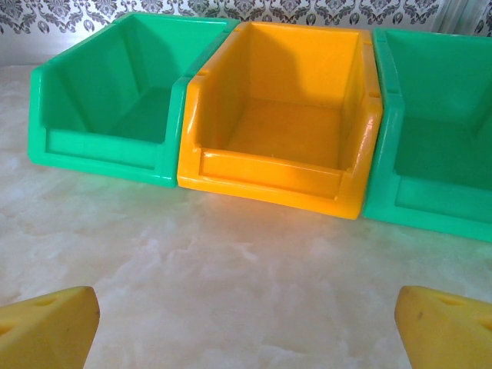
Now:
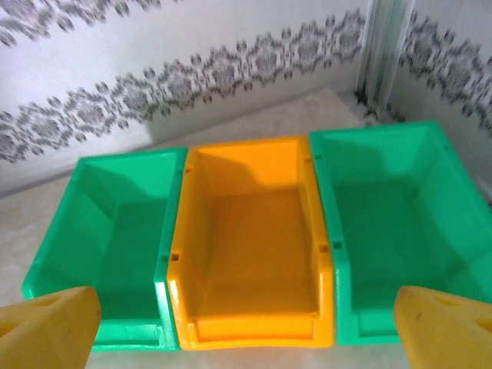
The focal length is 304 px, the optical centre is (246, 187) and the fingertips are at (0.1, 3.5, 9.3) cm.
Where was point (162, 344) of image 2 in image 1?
[158, 170]
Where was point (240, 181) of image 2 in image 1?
[283, 80]
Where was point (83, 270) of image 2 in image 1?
[97, 115]
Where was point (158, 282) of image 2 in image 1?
[176, 91]
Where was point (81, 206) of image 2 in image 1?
[116, 49]
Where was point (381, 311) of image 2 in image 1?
[429, 182]
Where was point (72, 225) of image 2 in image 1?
[102, 56]
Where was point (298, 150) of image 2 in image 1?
[358, 43]
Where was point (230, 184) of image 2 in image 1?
[271, 82]
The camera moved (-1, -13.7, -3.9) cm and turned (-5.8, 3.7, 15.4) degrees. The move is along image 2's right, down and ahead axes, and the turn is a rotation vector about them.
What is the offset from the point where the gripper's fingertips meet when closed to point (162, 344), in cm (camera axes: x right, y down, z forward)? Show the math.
In image 1: (158, 170)
Lens distortion: small
Without the rotation = (158, 170) rotated by (5.8, -3.7, -15.4) degrees = (130, 166)
Parallax in y = 166 - 344 = -178 px
Pixels from centre = 166 - 187 = -21 px
Depth = (focal length * move down - pixels from centre * move ahead) / parallax = (304 * (-13.7) - (-21) * (-3.9)) / (-178) = (-4164.8 - 81.9) / (-178) = -4246.7 / (-178) = 23.9 cm
Right of the camera = (x - centre x) * depth / focal length = (162 - 246) * 23.9 / 304 = -6.6 cm
Down from the camera = (y - centre y) * depth / focal length = (344 - 187) * 23.9 / 304 = 12.3 cm
Offset = (right, down, depth) - fingertips = (-6.6, 12.3, 23.9) - (0.1, 3.5, 9.3) = (-6.7, 8.8, 14.6) cm
Would closing now pinch that exact spot? no
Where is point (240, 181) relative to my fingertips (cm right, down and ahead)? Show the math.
In image 1: (283, 80)
Lens distortion: small
Without the rotation = (283, 80) rotated by (5.8, -3.7, -15.4) degrees = (229, 41)
Parallax in y = 41 - 181 = -140 px
Pixels from centre = 41 - 187 = -146 px
Depth = (focal length * move down - pixels from centre * move ahead) / parallax = (304 * (-13.7) - (-146) * (-3.9)) / (-140) = (-4164.8 - 569.4) / (-140) = -4734.2 / (-140) = 33.8 cm
Right of the camera = (x - centre x) * depth / focal length = (240 - 246) * 33.8 / 304 = -0.7 cm
Down from the camera = (y - centre y) * depth / focal length = (181 - 187) * 33.8 / 304 = -0.7 cm
Offset = (right, down, depth) - fingertips = (-0.7, -0.7, 33.8) - (0.1, 3.5, 9.3) = (-0.8, -4.2, 24.5) cm
Would closing now pinch that exact spot? no
